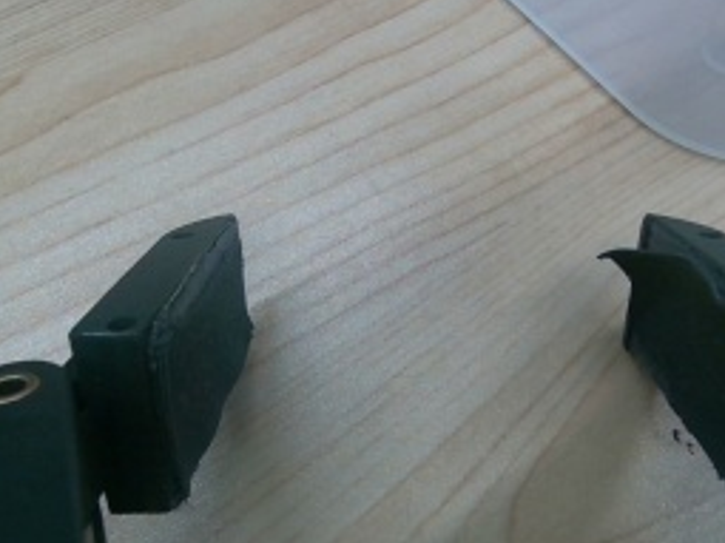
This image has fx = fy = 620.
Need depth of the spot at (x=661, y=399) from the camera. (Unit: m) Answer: 0.101 meters
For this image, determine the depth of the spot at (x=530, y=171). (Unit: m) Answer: 0.121 meters
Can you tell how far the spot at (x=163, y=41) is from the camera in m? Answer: 0.138 meters
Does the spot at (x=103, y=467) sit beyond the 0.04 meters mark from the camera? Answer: yes
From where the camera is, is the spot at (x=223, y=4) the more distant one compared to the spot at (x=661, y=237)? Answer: yes
